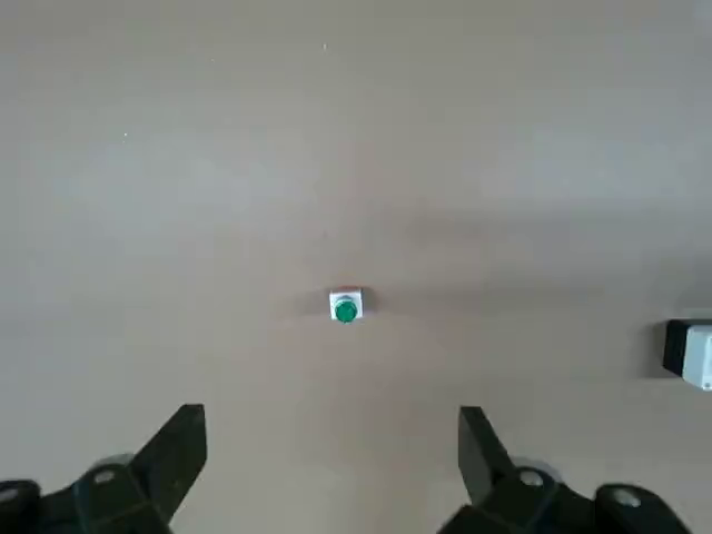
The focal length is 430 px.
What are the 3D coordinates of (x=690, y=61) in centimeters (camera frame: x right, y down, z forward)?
(39.8, -25.4, 51.4)

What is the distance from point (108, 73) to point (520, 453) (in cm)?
71.3

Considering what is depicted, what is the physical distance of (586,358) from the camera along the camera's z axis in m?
0.572

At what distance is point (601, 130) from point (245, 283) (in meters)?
0.479

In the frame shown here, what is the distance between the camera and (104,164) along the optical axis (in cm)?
51.9

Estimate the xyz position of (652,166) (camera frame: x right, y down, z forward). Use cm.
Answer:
(36.7, -13.3, 53.3)

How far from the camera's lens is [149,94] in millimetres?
507

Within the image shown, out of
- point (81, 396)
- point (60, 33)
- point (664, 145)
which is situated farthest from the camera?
point (81, 396)

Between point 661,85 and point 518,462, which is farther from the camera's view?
point 518,462

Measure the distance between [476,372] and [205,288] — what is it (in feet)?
1.211

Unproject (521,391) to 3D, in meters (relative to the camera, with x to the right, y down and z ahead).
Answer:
(0.219, 0.158, 0.577)

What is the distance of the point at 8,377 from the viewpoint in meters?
0.559

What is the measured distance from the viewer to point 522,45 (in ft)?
1.663

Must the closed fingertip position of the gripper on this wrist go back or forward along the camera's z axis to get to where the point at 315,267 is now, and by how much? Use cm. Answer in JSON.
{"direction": "forward", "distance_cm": 38.9}

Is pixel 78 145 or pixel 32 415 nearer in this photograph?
pixel 78 145

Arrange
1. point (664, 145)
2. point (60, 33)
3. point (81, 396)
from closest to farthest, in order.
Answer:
point (60, 33) → point (664, 145) → point (81, 396)

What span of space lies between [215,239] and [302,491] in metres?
0.363

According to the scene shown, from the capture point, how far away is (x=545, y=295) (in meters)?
0.557

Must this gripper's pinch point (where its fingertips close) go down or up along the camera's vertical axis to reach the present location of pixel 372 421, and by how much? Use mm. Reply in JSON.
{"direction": "down", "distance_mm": 148}

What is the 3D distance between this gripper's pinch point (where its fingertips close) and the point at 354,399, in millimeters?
435

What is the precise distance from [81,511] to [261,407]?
510mm

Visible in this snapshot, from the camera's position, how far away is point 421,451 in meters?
0.588

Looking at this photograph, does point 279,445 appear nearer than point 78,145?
No

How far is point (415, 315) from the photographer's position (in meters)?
0.557

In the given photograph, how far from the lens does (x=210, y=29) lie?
497 mm

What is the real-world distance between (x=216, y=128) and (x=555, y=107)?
41.0cm

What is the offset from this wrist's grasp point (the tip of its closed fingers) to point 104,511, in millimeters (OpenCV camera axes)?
(-41, -5, -74)
